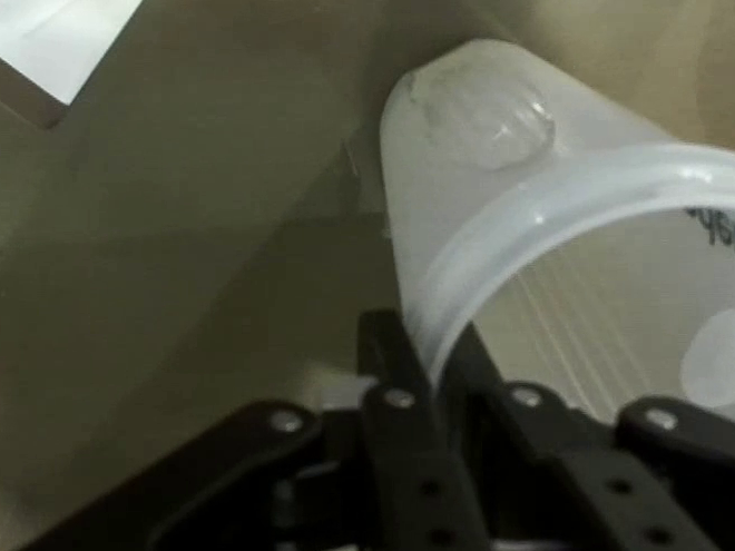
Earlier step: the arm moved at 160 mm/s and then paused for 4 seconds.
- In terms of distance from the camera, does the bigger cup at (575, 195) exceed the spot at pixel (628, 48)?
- no
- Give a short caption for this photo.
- Black gripper at a plastic cup's rim
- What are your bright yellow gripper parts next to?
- Your gripper parts are black, not yellow, and they are next to a whitish plastic cup.
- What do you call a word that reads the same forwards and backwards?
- A palindrome
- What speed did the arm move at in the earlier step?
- The arm moved at 160 mm/s.
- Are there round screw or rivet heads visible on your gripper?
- Yes, several shiny round heads are visible on the gripper.
